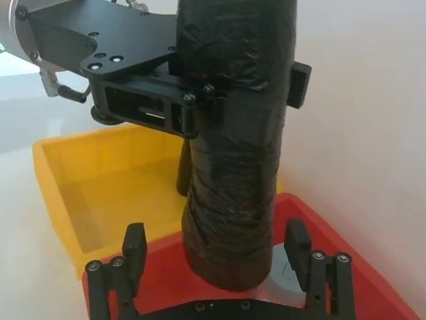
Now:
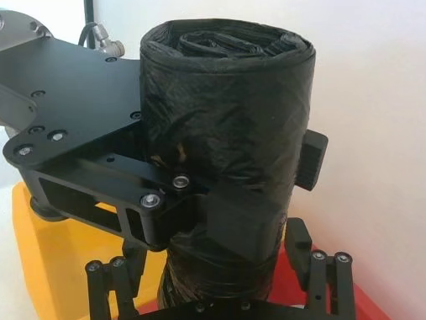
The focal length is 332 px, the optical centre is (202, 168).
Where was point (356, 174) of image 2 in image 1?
[339, 135]
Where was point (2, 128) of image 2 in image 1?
[14, 97]
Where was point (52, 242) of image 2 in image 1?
[67, 196]
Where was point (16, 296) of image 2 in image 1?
[38, 239]
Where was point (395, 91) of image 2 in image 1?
[373, 59]
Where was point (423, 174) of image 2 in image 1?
[394, 131]
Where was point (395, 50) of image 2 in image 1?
[373, 23]
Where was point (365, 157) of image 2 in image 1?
[346, 119]
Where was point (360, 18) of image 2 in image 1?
out of view
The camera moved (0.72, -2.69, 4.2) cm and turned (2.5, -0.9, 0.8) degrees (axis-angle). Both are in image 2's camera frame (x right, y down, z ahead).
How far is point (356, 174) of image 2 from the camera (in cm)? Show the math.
In image 1: (339, 135)
Lens distortion: small
Corrected for the turn = (339, 135) rotated by (-2.5, 0.9, -0.8) degrees = (344, 147)
Disparity in y = 147 - 174 = -27 px
Pixels from centre = 147 - 168 = -21 px
Depth = (focal length × move down - pixels from centre × move ahead) / disparity = (332 × (-2.69) - (-21) × 4.2) / (-27) = (-893.08 - (-88.2)) / (-27) = -804.88 / (-27) = 29.8 cm
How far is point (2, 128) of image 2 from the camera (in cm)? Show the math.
In image 1: (14, 97)
Lens distortion: small
Corrected for the turn = (14, 97) rotated by (-2.5, 0.9, -0.8) degrees = (21, 115)
Disparity in x = 21 - 2 = 19 px
Pixels from centre = 21 - 202 = -181 px
Depth = (focal length × move right - pixels from centre × move ahead) / disparity = (332 × 0.72 - (-181) × 4.2) / 19 = (239.04 - (-760.2)) / 19 = 999.24 / 19 = 52.6 cm
